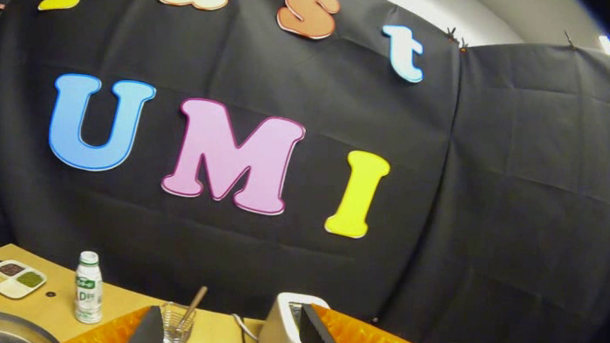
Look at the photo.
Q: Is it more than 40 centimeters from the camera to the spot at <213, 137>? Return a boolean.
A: True
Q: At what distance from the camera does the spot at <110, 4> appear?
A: 62.6 centimeters
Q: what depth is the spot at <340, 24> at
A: 92.6 centimeters
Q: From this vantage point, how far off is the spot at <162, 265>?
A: 74.2 centimeters
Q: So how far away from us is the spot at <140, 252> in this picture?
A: 72.1 centimeters
